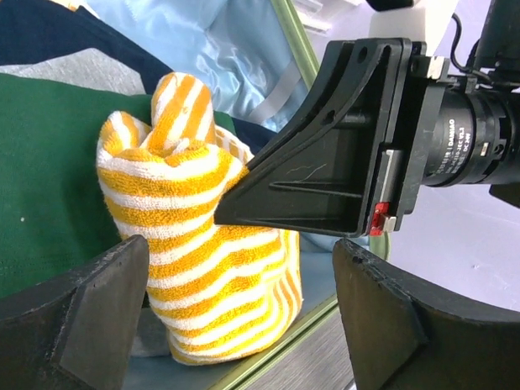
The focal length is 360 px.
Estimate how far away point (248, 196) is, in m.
0.192
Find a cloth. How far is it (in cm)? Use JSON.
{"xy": [54, 31], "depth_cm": 28.7}
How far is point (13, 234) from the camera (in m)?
0.186
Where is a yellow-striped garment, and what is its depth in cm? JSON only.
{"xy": [224, 275], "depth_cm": 20.4}
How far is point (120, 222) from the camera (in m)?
0.180
